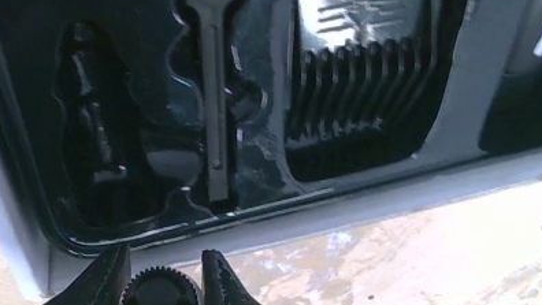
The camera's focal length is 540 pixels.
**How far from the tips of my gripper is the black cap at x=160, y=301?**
Around 0.034 m to the black cap at x=160, y=301.

